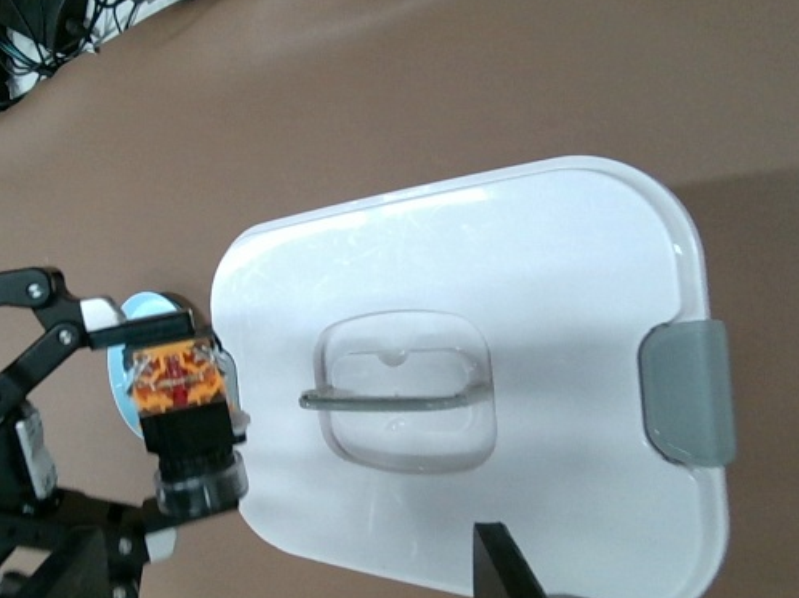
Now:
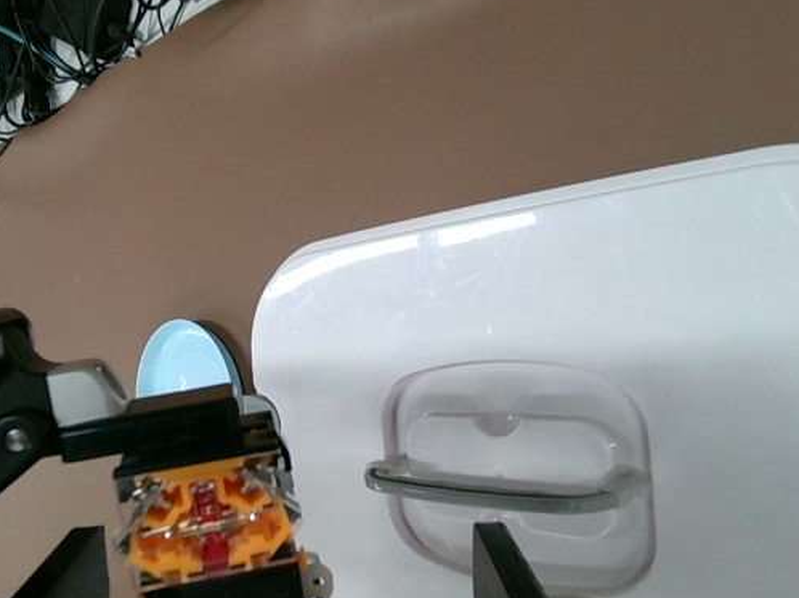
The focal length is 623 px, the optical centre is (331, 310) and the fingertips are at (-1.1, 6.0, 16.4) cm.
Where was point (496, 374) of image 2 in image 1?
[392, 321]
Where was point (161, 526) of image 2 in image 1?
[149, 381]
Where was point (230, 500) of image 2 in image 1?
[187, 366]
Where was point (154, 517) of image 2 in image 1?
[145, 376]
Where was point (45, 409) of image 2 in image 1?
[79, 321]
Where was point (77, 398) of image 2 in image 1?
[98, 314]
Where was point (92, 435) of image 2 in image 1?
[107, 334]
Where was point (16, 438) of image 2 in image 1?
[65, 336]
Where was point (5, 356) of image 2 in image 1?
[56, 291]
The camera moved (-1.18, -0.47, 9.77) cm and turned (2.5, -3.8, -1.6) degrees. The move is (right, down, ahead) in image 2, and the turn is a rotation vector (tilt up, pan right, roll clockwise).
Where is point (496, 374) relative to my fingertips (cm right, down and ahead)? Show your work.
Same point in image 1: (392, 321)
Lens distortion: small
With the camera's turn undone = (392, 321) rotated by (-2.5, 3.8, 1.6) degrees = (433, 351)
Disparity in x = 433 - 496 = -63 px
Pixels from centre = 433 - 331 = 102 px
Depth = (focal length * move right - pixels from centre * move ahead) / disparity = (623 * (-1.18) - 102 * 9.77) / (-63) = (-735.14 - 996.54) / (-63) = -1731.68 / (-63) = 27.5 cm
Right of the camera = (x - centre x) * depth / focal length = (496 - 331) * 27.5 / 623 = 7.3 cm
Down from the camera = (y - centre y) * depth / focal length = (374 - 310) * 27.5 / 623 = 2.8 cm
From the fingertips = (right, down, depth) - fingertips = (7.3, 2.8, 27.5) - (-1.1, 6.0, 16.4) = (8.4, -3.2, 11.1) cm
Between the fingers? no
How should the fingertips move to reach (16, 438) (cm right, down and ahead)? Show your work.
Same point in image 1: (65, 336)
Lens distortion: small
With the camera's turn undone = (65, 336) rotated by (-2.5, 3.8, 1.6) degrees = (111, 356)
Disparity in x = 111 - 16 = 95 px
Pixels from centre = 111 - 331 = -220 px
Depth = (focal length * move right - pixels from centre * move ahead) / disparity = (623 * (-1.18) - (-220) * 9.77) / 95 = (-735.14 - (-2149.4)) / 95 = 1414.26 / 95 = 14.9 cm
Right of the camera = (x - centre x) * depth / focal length = (16 - 331) * 14.9 / 623 = -7.5 cm
Down from the camera = (y - centre y) * depth / focal length = (438 - 310) * 14.9 / 623 = 3.1 cm
From the fingertips = (right, down, depth) - fingertips = (-7.5, 3.1, 14.9) - (-1.1, 6.0, 16.4) = (-6.4, -2.9, -1.5) cm
Between the fingers? no
